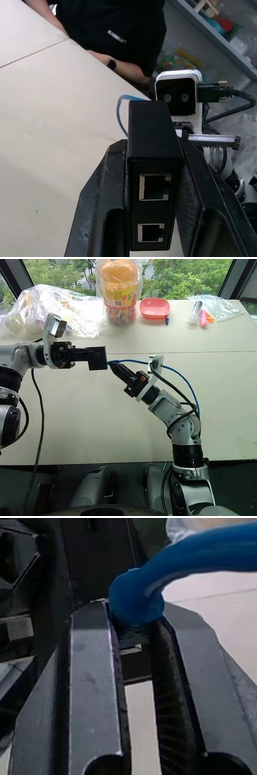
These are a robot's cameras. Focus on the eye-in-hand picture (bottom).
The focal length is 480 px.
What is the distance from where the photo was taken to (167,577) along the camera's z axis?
0.07 metres

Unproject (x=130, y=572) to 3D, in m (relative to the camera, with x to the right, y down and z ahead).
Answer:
(0.000, -0.013, 0.082)

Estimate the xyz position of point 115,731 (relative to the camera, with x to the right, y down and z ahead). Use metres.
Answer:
(-0.002, 0.011, 0.063)

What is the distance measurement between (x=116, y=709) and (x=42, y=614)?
0.272ft

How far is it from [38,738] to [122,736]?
0.01m

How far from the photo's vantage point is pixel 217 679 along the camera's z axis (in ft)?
0.23

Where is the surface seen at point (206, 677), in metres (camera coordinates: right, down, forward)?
(0.011, 0.004, 0.071)

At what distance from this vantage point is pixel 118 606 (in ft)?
0.28

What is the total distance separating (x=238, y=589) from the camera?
42.8cm

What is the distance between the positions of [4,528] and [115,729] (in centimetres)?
10.1

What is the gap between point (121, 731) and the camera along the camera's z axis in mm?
63

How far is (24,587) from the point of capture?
5.59 inches

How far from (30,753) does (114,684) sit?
0.049 ft

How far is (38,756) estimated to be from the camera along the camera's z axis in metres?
0.06

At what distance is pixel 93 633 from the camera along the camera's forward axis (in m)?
0.08

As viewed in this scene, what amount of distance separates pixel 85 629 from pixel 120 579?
11 millimetres

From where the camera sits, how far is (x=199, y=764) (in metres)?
0.06
